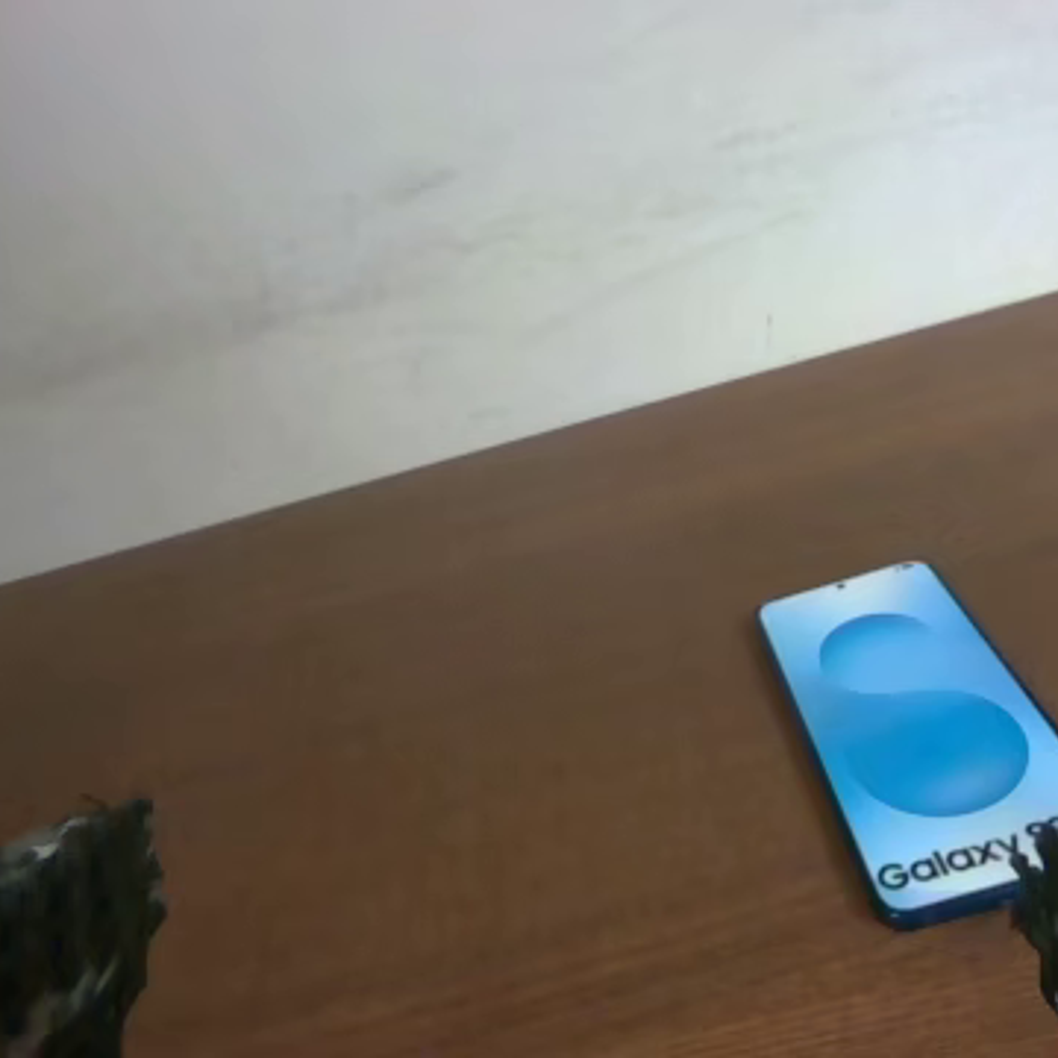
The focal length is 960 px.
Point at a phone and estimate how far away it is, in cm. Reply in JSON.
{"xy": [950, 765], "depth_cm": 30.4}
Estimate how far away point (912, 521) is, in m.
0.439
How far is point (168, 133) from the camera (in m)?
0.526
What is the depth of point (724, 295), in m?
0.601
